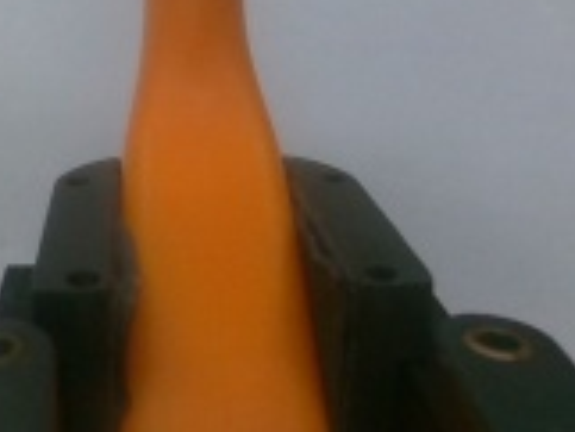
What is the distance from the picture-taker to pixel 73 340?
7.6cm

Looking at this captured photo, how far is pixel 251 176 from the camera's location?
0.105 m

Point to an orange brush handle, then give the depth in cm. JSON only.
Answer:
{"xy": [216, 283], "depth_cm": 8.9}

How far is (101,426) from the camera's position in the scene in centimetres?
7.8

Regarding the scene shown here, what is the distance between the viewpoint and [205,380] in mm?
81

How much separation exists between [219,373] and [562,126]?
17.2 centimetres

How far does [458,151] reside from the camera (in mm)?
215

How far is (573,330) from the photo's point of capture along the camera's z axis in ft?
0.621

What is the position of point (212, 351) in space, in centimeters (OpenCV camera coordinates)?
(-0.8, 1.4, 8.3)

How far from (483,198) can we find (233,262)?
128 mm

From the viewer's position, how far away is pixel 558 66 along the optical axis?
243 mm

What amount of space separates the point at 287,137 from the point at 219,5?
0.238ft

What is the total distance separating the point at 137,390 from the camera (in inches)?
3.17

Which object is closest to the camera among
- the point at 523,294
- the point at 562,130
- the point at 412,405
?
the point at 412,405

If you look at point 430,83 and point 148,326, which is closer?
point 148,326

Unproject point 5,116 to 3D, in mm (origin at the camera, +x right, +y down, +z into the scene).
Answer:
(-72, -26, 189)

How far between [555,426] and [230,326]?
3.3 cm

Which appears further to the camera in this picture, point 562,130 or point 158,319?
point 562,130
